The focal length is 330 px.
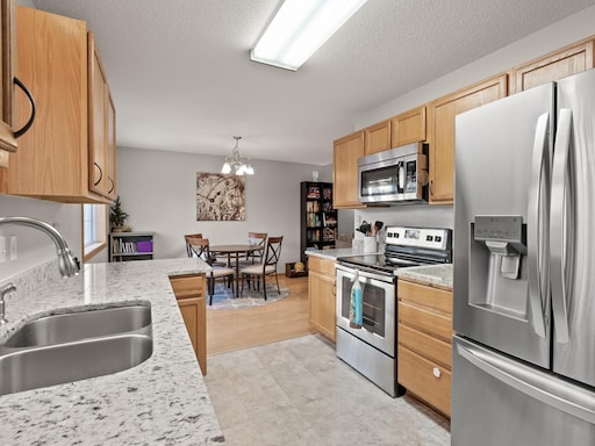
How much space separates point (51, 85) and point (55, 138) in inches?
8.7

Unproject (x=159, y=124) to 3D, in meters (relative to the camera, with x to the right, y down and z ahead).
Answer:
(-1.72, -1.24, 4.36)

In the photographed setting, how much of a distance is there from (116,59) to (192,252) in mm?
3398

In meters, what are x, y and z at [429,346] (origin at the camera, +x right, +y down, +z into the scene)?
(0.78, 0.73, 1.90)

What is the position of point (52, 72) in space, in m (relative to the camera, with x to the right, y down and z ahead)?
(-1.02, -0.63, 1.48)

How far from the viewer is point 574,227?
39.3 inches

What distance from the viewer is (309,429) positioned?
190cm

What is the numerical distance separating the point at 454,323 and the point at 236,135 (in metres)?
4.07

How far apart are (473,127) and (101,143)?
185 centimetres

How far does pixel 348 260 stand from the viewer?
2692 mm

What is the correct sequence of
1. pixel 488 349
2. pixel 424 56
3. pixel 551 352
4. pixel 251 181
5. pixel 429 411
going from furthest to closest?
1. pixel 251 181
2. pixel 424 56
3. pixel 429 411
4. pixel 488 349
5. pixel 551 352

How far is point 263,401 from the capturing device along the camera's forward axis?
2.21 m

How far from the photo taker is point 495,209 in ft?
4.19

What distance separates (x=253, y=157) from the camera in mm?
6549

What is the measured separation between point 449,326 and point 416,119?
1563mm

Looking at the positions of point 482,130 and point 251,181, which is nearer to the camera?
point 482,130

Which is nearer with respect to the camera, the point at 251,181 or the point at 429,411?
the point at 429,411

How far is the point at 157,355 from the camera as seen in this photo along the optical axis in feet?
2.94

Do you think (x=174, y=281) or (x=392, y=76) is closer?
(x=174, y=281)

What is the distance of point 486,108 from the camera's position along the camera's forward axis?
1339mm

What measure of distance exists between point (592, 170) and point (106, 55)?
2946mm

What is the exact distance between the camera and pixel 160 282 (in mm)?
1895

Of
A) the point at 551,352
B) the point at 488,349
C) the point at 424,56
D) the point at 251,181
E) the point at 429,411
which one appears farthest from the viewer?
the point at 251,181
